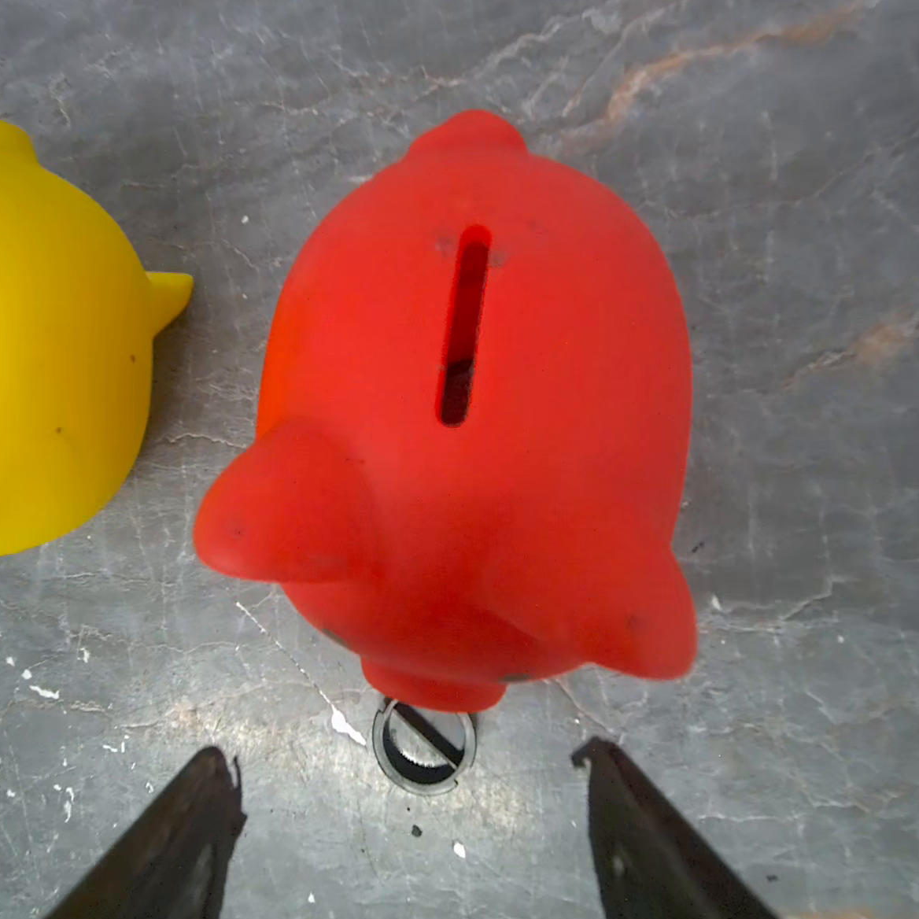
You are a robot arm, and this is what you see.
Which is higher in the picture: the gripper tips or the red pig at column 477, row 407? the red pig at column 477, row 407
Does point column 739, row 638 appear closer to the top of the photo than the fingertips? yes
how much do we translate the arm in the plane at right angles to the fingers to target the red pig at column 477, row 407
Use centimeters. right: 1.1 centimetres / up: 5.7 centimetres
